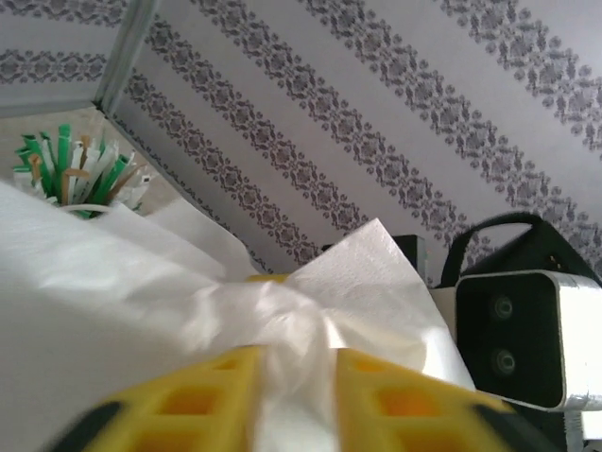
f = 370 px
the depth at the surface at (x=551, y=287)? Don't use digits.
Twelve centimetres.

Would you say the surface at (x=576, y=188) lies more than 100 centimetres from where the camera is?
No.

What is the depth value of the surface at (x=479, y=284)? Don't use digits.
Fourteen centimetres.

